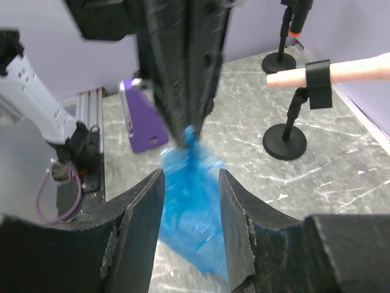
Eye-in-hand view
How far into the scene is the spot at pixel (187, 184), counting from the camera?
0.189 metres
What distance separates the small stand @ (317, 76) from the camera?
0.423 metres
Quick one: the spot at pixel (75, 167) nearer the lens than the spot at pixel (319, 24)?
yes
Can you measure the spot at pixel (86, 200) to the small stand @ (317, 76)?
0.591 metres
Compute the depth of the spot at pixel (86, 200) in camera coordinates.
0.607 metres
Can you estimate how far the spot at pixel (95, 120) is from the spot at pixel (98, 182)?
0.235 metres
Which object lies further away from the lens, the spot at pixel (287, 83) or the spot at pixel (95, 120)?
the spot at pixel (95, 120)
